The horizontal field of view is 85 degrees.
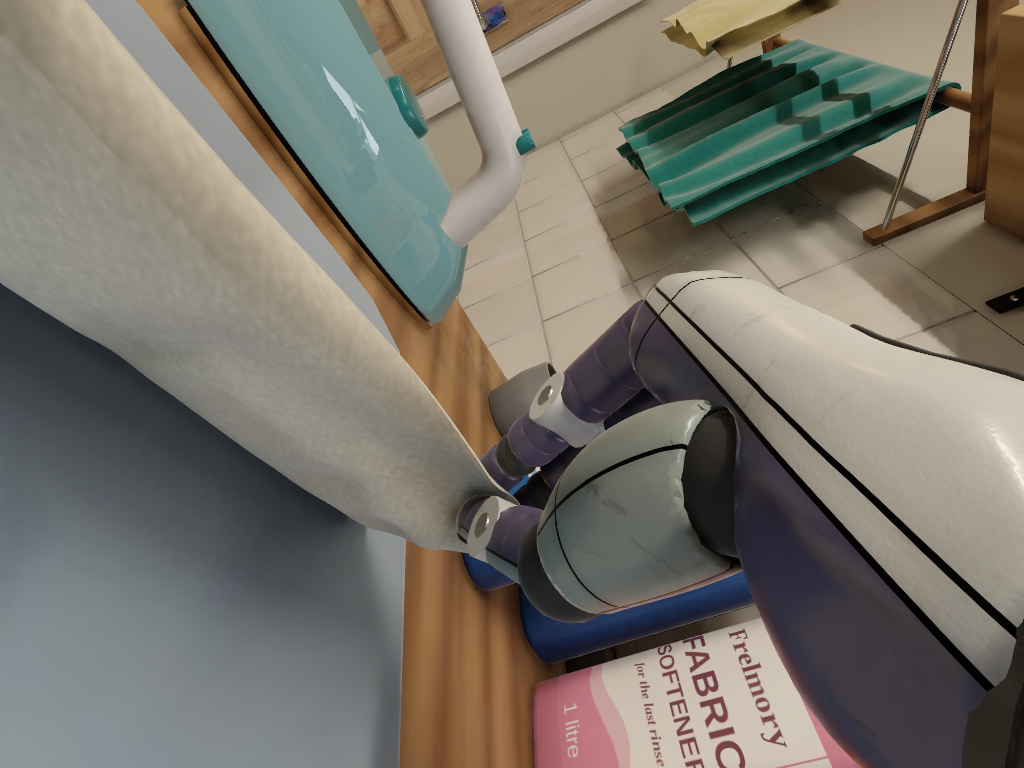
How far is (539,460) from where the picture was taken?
160 millimetres

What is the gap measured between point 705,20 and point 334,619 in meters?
0.951

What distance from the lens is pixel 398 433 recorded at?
14.3cm

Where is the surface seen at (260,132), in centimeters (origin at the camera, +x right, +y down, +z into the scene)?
(-15.2, -15.2, 33.6)

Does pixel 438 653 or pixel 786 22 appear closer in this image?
pixel 438 653

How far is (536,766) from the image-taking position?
338 millimetres

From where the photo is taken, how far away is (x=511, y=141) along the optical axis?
1.252ft

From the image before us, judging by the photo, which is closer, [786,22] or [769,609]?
[769,609]

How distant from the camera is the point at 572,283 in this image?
3.077 feet

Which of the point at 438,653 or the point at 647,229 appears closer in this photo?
the point at 438,653

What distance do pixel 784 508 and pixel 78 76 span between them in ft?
0.354

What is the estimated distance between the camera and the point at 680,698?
331 mm

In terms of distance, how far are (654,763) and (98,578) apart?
302 millimetres

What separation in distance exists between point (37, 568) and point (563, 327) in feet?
2.519

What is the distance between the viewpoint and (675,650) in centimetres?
36.1

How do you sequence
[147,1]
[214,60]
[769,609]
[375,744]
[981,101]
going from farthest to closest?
[981,101] → [214,60] → [147,1] → [375,744] → [769,609]

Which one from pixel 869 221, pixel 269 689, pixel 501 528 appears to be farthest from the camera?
pixel 869 221

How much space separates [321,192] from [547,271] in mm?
670

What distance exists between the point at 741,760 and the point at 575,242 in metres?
0.874

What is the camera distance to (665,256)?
0.872m

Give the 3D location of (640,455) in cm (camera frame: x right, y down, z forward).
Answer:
(2.0, 1.1, 8.5)

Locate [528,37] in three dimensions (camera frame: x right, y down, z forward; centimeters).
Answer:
(4.0, -83.5, 133.7)

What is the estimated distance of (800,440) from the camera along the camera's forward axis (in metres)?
0.066
